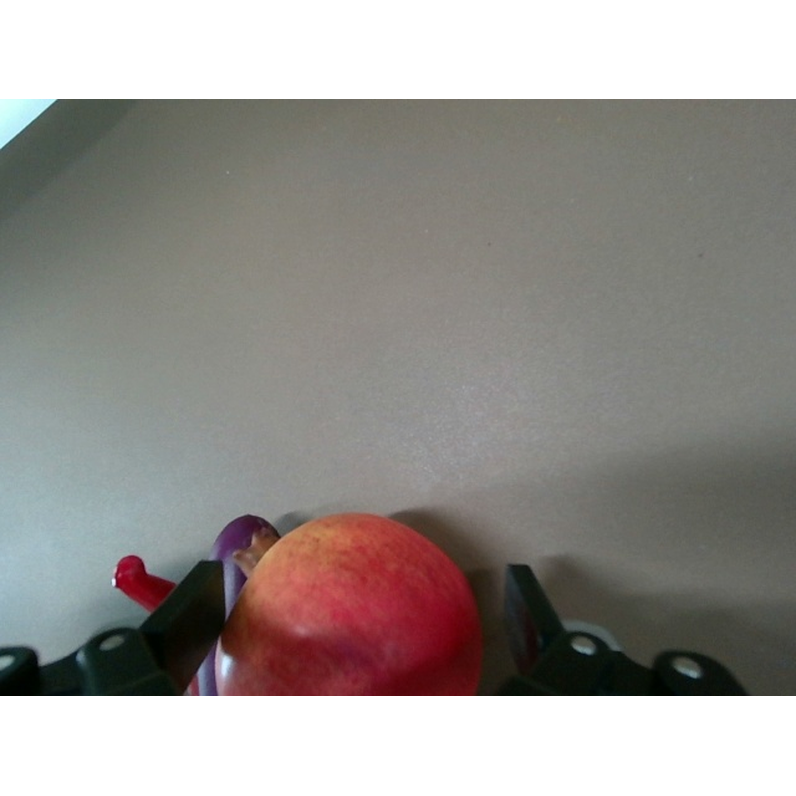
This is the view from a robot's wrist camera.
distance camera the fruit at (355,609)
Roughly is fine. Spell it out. Twelve centimetres
